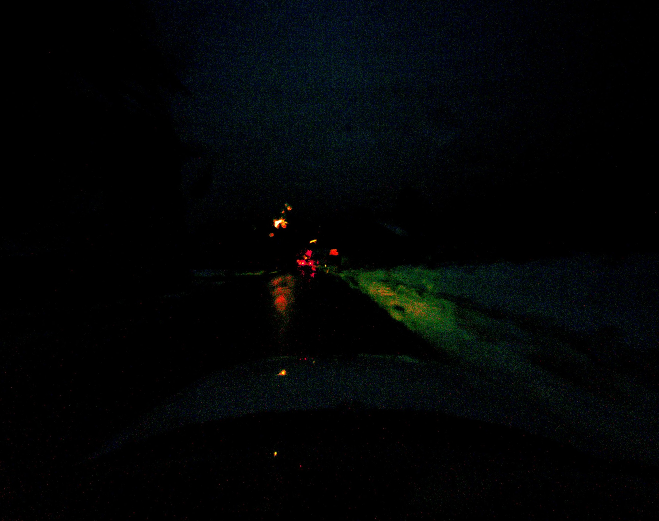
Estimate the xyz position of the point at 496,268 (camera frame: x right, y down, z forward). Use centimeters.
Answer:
(1106, 62, 1675)

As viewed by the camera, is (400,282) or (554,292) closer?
(554,292)

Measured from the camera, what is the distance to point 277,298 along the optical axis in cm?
1002

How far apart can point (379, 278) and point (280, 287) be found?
7.58m

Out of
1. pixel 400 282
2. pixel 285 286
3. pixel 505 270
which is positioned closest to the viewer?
pixel 400 282

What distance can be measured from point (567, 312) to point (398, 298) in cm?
433

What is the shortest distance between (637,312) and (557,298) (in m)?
1.85

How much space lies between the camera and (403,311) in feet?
22.4

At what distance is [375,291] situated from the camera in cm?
1104

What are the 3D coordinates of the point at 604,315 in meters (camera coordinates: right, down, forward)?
(5.34, 1.11, 4.88)

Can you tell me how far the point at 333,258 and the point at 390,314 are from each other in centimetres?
2450

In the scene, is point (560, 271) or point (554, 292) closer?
point (554, 292)

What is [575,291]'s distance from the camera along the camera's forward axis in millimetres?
7396

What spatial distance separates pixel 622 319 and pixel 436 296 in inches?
153

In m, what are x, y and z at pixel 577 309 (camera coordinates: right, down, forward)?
(5.48, 1.12, 5.55)

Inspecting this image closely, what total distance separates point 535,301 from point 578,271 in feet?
32.0

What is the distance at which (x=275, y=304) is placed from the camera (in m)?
8.43

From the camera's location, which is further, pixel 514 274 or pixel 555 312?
pixel 514 274

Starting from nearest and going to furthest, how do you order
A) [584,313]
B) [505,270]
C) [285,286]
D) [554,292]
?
[584,313]
[554,292]
[285,286]
[505,270]

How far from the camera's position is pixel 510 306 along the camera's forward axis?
20.9 ft

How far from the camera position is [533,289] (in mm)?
8687

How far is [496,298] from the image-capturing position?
7476 mm

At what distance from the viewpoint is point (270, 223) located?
50.1 m
